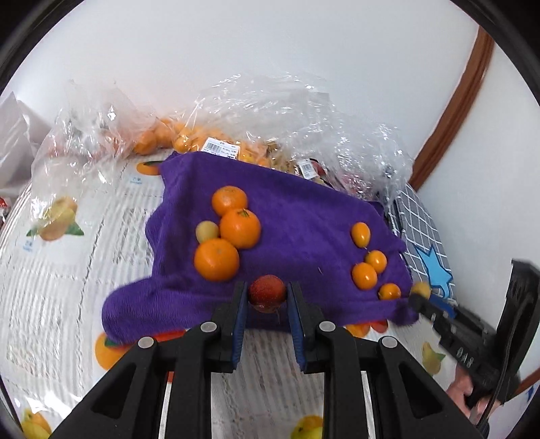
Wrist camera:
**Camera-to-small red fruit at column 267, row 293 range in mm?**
113

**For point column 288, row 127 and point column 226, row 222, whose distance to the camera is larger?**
point column 288, row 127

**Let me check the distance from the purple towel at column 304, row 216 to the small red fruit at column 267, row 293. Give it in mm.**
207

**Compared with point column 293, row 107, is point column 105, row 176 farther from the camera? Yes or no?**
No.

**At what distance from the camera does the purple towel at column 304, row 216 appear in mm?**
304

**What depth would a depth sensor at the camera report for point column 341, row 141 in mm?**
375

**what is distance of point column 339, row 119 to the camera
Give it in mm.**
346

